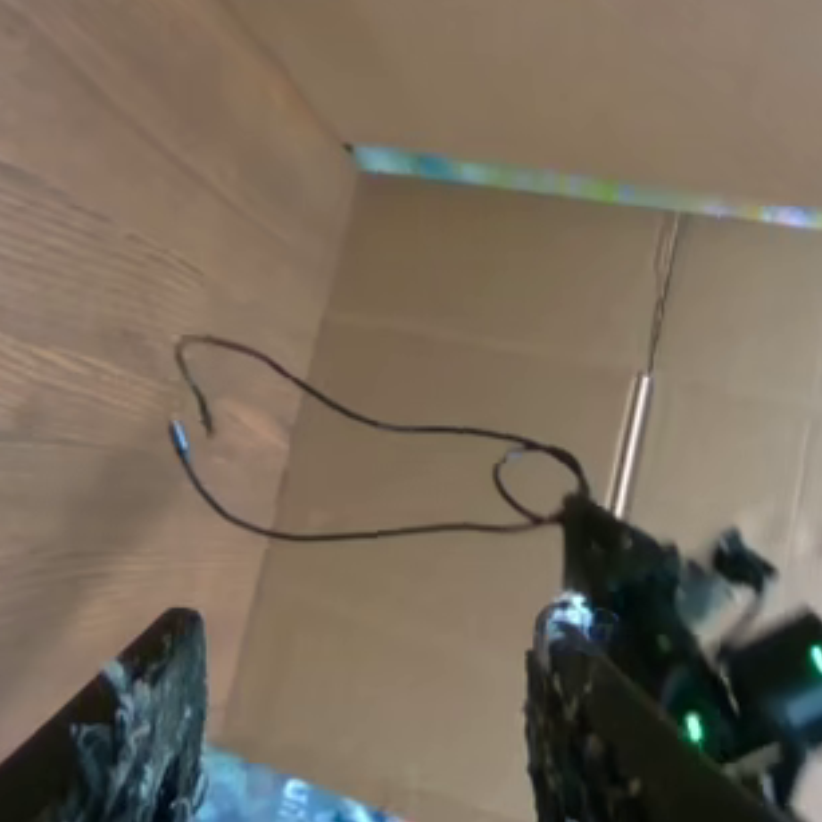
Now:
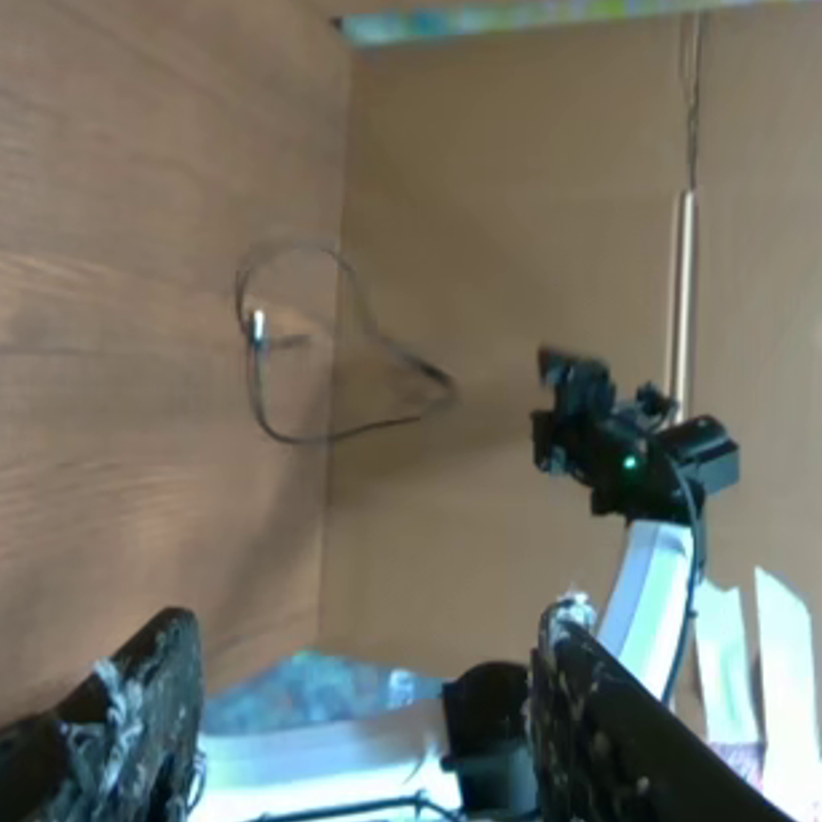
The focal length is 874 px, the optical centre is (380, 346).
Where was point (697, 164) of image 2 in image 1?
[657, 349]
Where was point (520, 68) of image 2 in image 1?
[512, 226]
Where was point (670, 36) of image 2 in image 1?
[652, 229]
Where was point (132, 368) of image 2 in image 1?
[112, 460]
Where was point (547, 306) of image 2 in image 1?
[500, 452]
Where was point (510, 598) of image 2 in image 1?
[417, 725]
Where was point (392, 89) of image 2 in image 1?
[389, 218]
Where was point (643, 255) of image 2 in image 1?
[596, 423]
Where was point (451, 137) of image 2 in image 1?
[437, 275]
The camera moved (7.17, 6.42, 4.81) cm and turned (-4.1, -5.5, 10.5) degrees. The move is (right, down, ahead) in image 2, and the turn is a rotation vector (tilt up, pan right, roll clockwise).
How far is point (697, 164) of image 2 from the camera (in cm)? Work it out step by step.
Same point in image 1: (657, 349)
Lens distortion: small
With the camera's turn undone = (657, 349) rotated by (4.1, 5.5, -10.5) degrees = (743, 225)
Shift in y = 225 - 164 = 61 px
Pixels from centre = 225 - 346 = -121 px
Depth = (focal length × move down - pixels from centre × move ahead) / shift = (874 × 6.42 - (-121) × 4.81) / 61 = (5611.08 - (-582.01)) / 61 = 6193.09 / 61 = 101.5 cm
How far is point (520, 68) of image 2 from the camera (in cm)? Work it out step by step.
Same point in image 1: (512, 226)
Lens distortion: small
With the camera's turn undone = (512, 226) rotated by (4.1, 5.5, -10.5) degrees = (570, 128)
Shift in y = 128 - 68 = 60 px
Pixels from centre = 128 - 346 = -218 px
Depth = (focal length × move down - pixels from centre × move ahead) / shift = (874 × 6.42 - (-218) × 4.81) / 60 = (5611.08 - (-1048.58)) / 60 = 6659.66 / 60 = 111.0 cm
